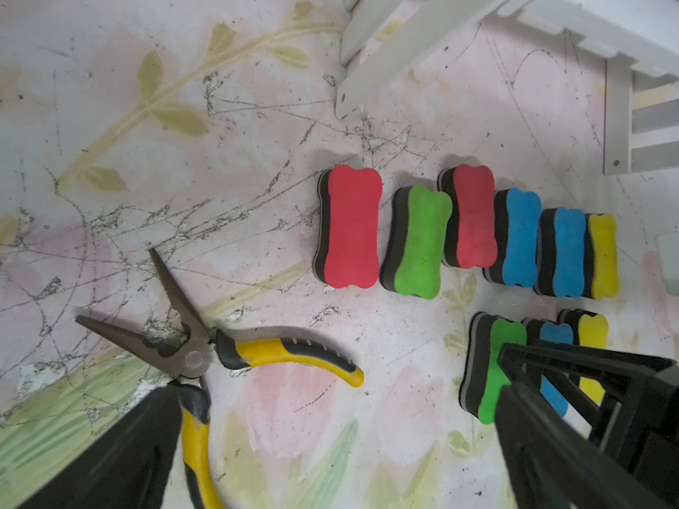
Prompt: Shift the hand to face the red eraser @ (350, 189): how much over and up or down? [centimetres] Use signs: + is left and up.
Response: [-0.7, +0.6]

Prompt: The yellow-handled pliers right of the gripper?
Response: No

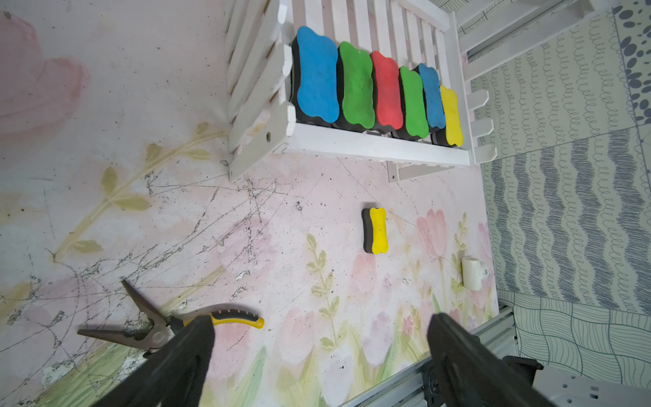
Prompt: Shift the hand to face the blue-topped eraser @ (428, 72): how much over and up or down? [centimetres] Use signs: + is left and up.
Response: [-12.5, +9.0]

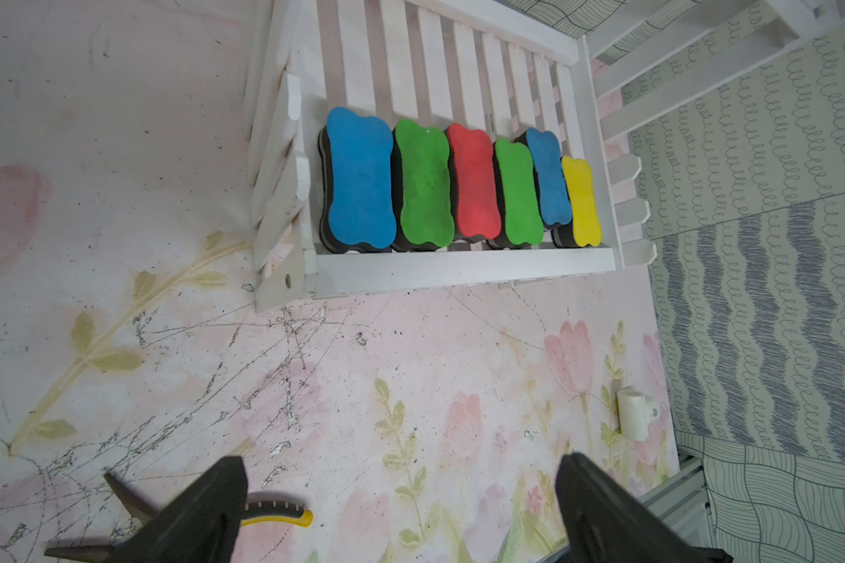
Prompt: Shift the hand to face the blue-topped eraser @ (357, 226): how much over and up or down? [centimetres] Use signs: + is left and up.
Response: [+2.3, +3.7]

